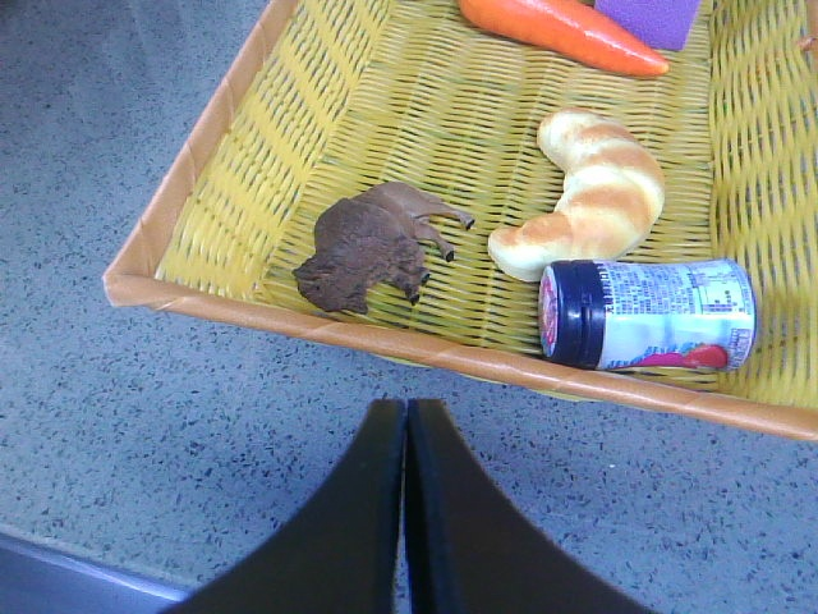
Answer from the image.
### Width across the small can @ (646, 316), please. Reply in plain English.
Side to side, the width of the small can @ (646, 316) is about 4.4 cm.

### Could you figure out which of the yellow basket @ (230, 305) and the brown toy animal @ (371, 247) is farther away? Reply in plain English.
Comparing how far the yellow basket @ (230, 305) and the brown toy animal @ (371, 247) are from the camera, the farther is the brown toy animal.

